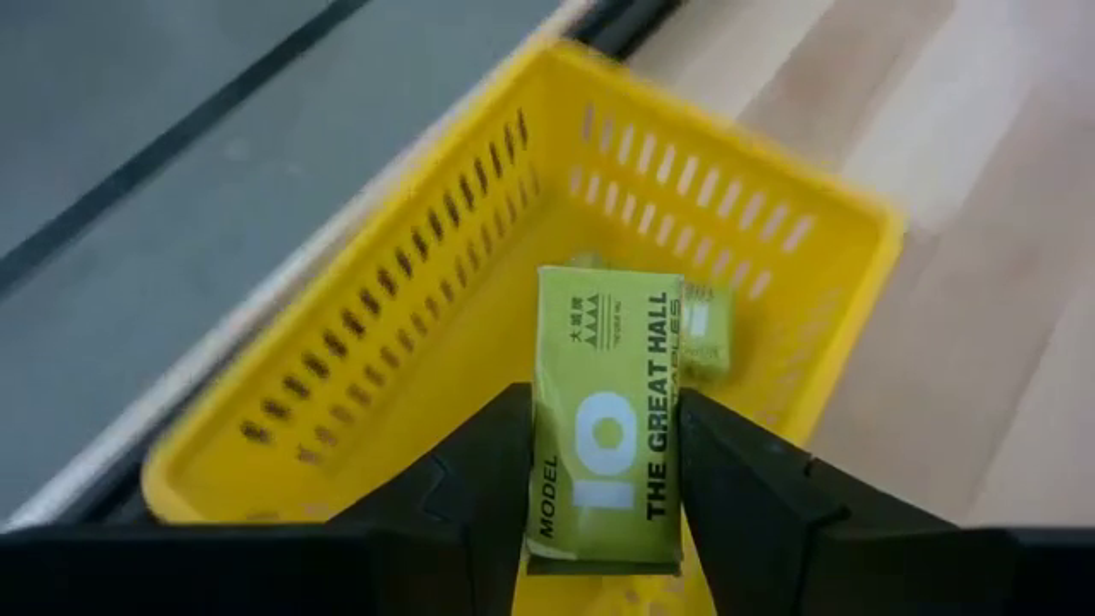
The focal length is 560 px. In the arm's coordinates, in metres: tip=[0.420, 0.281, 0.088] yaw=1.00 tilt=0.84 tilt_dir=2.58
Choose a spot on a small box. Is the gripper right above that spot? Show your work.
Small box: at (606, 411)
Going straight down, the gripper lands at: (603, 410)
Error right in the picture ≈ 0.000 m
Error up in the picture ≈ -0.004 m
Picture right, in the arm's axes = (cos(yaw), sin(yaw)) = (cos(1.00), sin(1.00)) = (0.540, 0.841)
Picture up, in the arm's axes = (-sin(yaw), cos(yaw)) = (-0.841, 0.540)
Move = error right · picture right + error up · picture up = 0.000 · (0.540, 0.841) + (-0.004) · (-0.841, 0.540) = (0.003, -0.002) m
New position = tip + move = (0.420, 0.281) + (0.003, -0.002) = (0.423, 0.279) m
Distance to move = √(0.003² + (-0.002)²) = 0.004 m
Lined up (within 0.02 m)? 0.004 < 0.02, so yes
